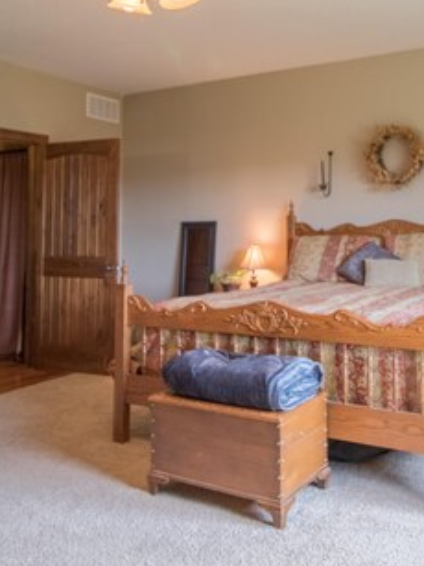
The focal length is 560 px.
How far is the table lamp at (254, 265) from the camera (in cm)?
504.5
